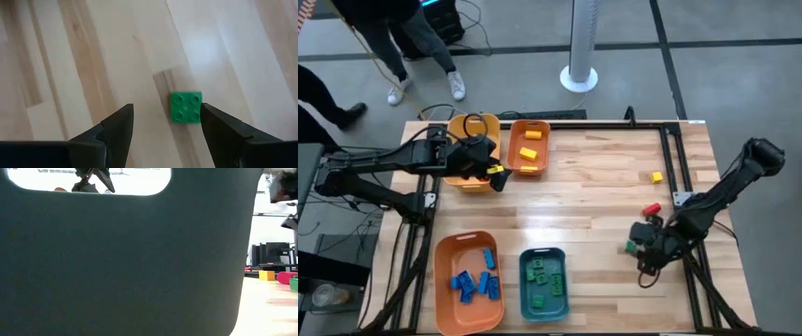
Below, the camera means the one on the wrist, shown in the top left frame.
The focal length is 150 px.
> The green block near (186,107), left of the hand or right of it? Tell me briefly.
Pretty sure it's right.
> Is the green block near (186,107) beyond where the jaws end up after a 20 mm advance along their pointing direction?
Yes.
